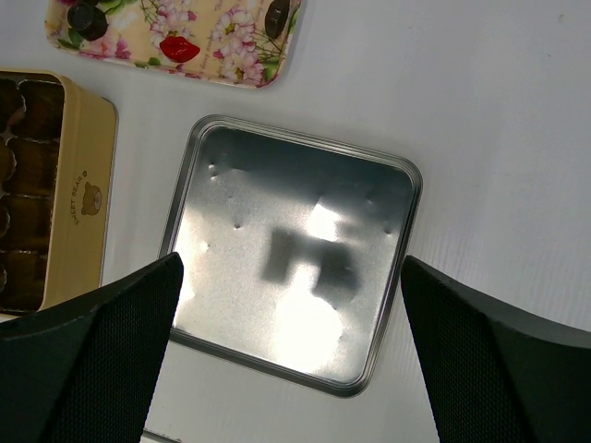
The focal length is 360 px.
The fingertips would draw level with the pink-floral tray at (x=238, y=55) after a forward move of 20.9 cm.
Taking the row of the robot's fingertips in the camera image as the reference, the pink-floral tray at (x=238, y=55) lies above it.
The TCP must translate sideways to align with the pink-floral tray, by 4.6 cm left.
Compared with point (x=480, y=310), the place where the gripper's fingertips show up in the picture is higher.
